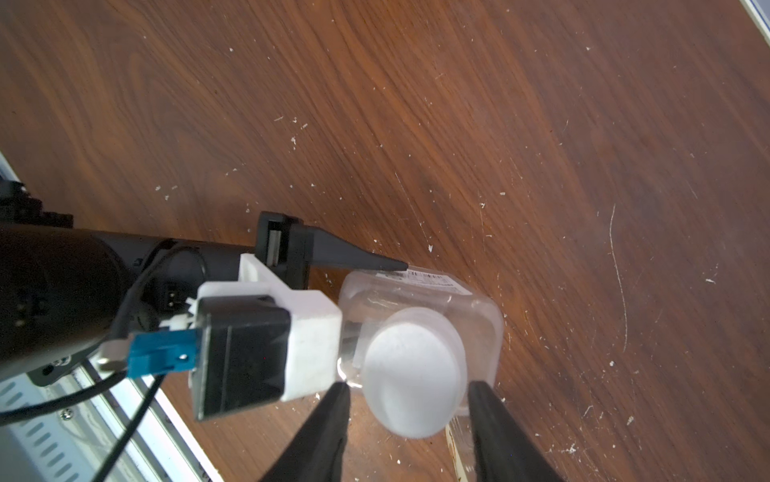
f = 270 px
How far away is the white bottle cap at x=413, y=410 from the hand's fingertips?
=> 10 mm
